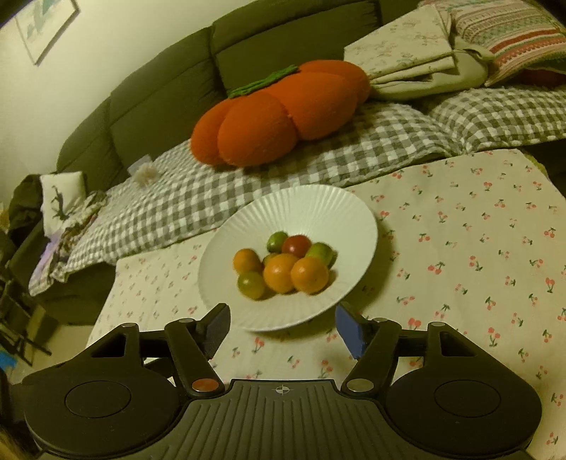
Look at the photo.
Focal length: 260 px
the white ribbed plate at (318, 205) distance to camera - 0.333 metres.
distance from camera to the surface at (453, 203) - 0.275 metres.
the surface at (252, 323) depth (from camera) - 0.235 metres.
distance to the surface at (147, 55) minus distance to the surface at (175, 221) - 0.386 metres.
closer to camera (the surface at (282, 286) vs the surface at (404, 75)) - The surface at (282, 286).
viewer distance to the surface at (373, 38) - 0.493 metres.
